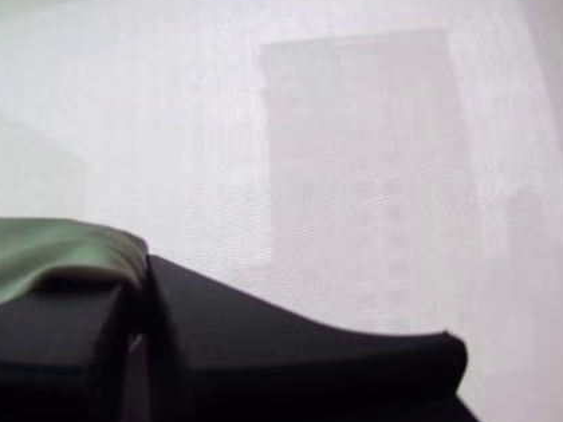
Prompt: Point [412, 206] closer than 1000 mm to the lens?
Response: Yes

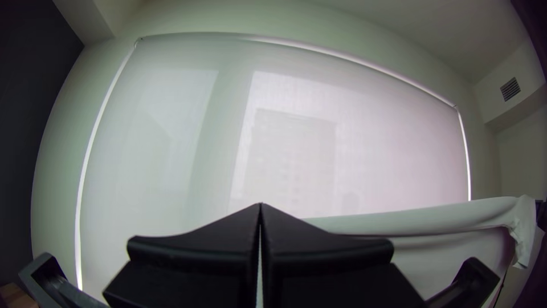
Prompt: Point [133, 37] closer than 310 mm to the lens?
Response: No

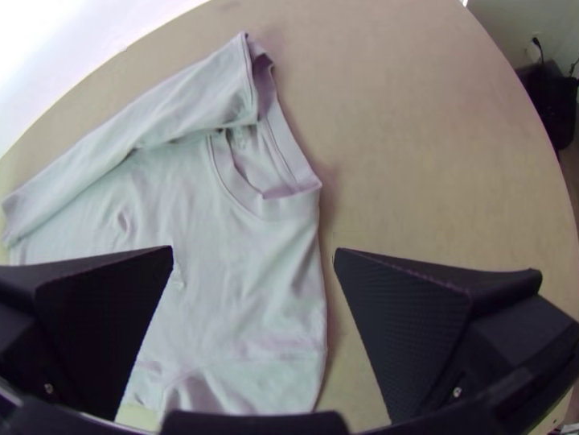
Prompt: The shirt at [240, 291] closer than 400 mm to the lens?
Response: Yes

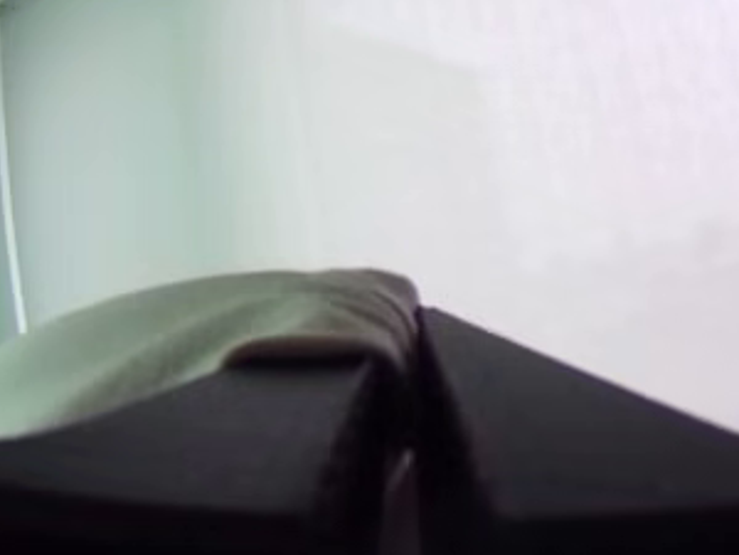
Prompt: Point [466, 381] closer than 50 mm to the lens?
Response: No

